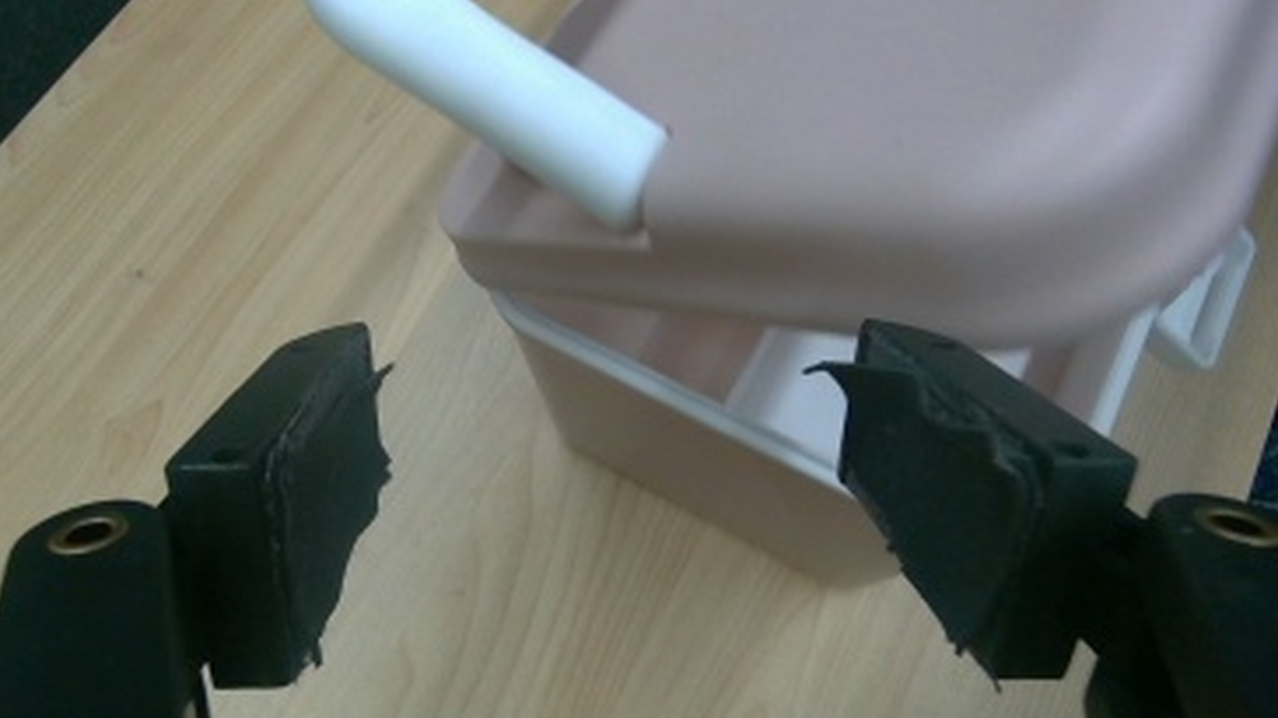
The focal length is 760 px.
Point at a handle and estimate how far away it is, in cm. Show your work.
Pixel: (582, 141)
Edges: (458, 120), (516, 33)
Size in the image = sqrt((516 - 458)^2 + (120 - 33)^2) = 105 px
Physical size ≈ 1.7 cm
Distance from the camera = focal length * physical size / size in the image = 760 * 1.7 / 105 = 12.3 cm
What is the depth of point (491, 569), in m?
0.30
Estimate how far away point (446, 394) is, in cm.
33.3
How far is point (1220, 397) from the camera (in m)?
0.30
